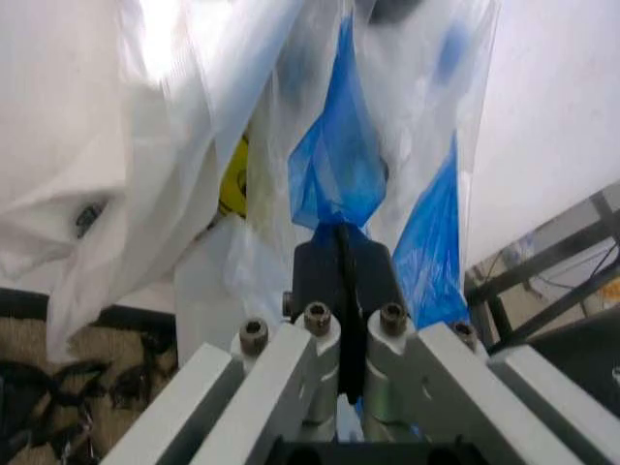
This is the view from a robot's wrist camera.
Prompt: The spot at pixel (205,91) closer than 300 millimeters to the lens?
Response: Yes.

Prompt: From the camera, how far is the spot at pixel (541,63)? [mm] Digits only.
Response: 288

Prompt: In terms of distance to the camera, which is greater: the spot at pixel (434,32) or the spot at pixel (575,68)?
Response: spot at pixel (575,68)

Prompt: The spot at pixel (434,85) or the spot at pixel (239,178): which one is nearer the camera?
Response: spot at pixel (434,85)

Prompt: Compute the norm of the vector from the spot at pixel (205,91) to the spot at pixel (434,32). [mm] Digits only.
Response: 158

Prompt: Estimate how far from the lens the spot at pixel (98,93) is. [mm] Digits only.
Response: 235

